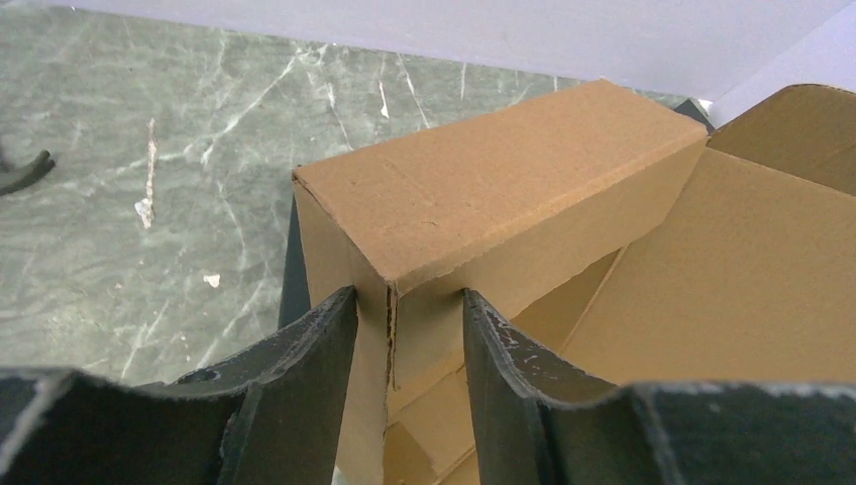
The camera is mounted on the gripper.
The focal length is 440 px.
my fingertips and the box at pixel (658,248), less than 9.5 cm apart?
no
